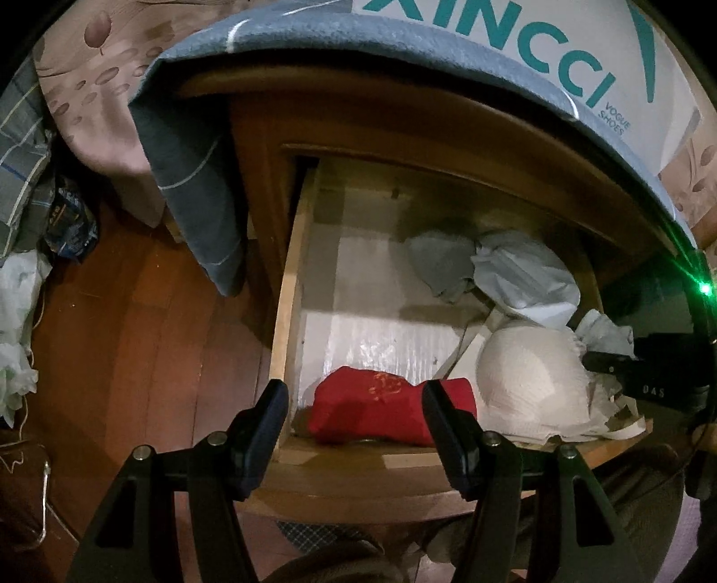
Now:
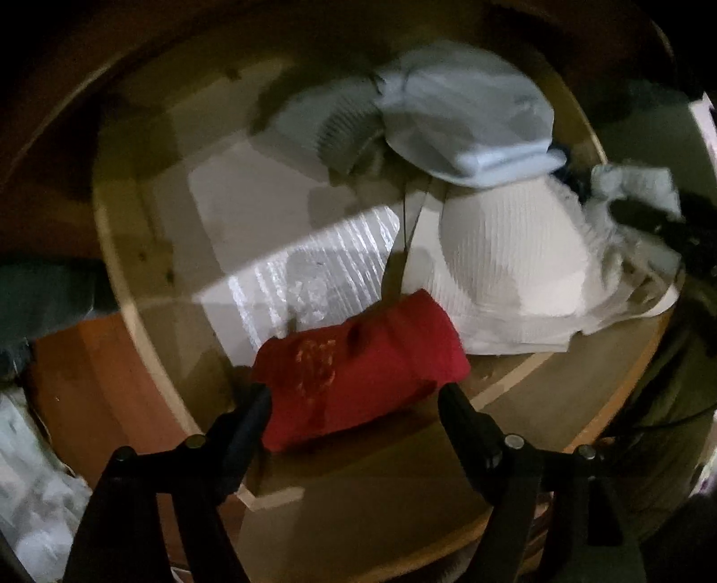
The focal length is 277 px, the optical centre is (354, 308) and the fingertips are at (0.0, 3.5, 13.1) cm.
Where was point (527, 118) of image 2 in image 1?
[561, 293]
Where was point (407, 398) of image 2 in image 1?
[427, 434]
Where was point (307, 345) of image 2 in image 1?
[365, 377]
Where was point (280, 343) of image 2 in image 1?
[351, 371]
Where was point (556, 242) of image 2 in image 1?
[556, 373]
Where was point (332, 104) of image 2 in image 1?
[447, 248]
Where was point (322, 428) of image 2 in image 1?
[354, 429]
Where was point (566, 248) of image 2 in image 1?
[561, 379]
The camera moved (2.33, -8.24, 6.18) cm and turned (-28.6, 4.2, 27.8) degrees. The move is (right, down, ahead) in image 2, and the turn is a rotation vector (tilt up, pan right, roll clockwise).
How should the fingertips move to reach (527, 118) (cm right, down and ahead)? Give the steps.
In image 1: (561, 293)
Lens distortion: too large to triangulate
Estimated depth: about 13.6 cm
Right of the camera: about 12.7 cm
Down from the camera: about -14.0 cm
From the fingertips = (right, down, depth) - fingertips = (12.7, -14.0, 13.6) - (0.0, 3.5, 13.1) = (12.7, -17.5, 0.5) cm
Between the fingers? no
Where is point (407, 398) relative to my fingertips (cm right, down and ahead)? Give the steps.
In image 1: (427, 434)
Lens distortion: significant, but it mostly cancels in the depth
With the camera's turn undone = (427, 434) rotated by (28.6, -4.2, -27.8) degrees = (417, 253)
Parallax in y = 253 - 398 = -145 px
Pixels from centre = 253 - 308 = -55 px
Depth = (focal length * move down - pixels from centre * move ahead) / parallax = (277 * (-8.24) - (-55) * 6.18) / (-145) = (-2282.48 - (-339.9)) / (-145) = -1942.58 / (-145) = 13.4 cm
Right of the camera: about 2.7 cm
Down from the camera: about 4.6 cm
From the fingertips = (right, down, depth) - fingertips = (2.7, 4.6, 13.4) - (0.0, 3.5, 13.1) = (2.7, 1.1, 0.3) cm
Between the fingers? maybe
